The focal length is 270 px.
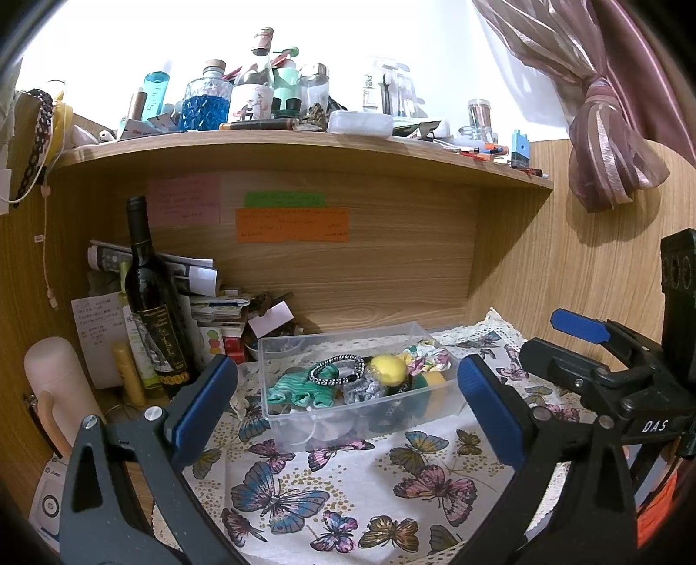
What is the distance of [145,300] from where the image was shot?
0.25m

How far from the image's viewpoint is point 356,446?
27.8 centimetres

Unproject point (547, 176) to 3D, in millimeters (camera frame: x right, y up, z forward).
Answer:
(355, 192, 350)

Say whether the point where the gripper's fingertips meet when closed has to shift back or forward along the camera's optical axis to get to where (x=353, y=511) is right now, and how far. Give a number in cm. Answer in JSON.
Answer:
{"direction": "forward", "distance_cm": 6.3}

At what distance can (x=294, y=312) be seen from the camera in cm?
50.4

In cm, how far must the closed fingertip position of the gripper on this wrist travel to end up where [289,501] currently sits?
20.7

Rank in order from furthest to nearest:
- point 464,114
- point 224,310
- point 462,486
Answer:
point 464,114 → point 224,310 → point 462,486

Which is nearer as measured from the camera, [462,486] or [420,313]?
[462,486]

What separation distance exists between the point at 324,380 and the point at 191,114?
0.36m

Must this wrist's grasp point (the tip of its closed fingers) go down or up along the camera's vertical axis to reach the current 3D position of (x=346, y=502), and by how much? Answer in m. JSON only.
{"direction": "down", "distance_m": 0.187}

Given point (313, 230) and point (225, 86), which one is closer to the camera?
point (225, 86)

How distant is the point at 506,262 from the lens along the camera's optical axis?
477mm

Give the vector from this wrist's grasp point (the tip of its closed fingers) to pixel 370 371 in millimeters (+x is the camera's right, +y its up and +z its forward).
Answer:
(27, -74, 188)

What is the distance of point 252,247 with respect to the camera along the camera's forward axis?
450mm

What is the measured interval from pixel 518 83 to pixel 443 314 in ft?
1.94

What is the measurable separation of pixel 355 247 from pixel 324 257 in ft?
0.20

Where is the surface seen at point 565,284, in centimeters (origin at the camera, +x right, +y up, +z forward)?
(36.6, -0.1, 34.2)

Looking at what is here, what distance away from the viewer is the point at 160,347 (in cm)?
27.1

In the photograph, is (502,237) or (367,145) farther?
(502,237)

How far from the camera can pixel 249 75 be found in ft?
0.77

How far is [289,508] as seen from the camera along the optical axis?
190 mm

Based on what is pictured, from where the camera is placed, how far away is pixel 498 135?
450 mm

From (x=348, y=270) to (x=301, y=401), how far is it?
11.42 inches

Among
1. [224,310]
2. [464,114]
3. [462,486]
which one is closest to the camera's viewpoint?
[462,486]

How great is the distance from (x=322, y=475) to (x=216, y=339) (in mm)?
250

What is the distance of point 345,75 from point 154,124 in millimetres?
351

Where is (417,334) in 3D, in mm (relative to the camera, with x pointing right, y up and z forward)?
(115, -86, 433)
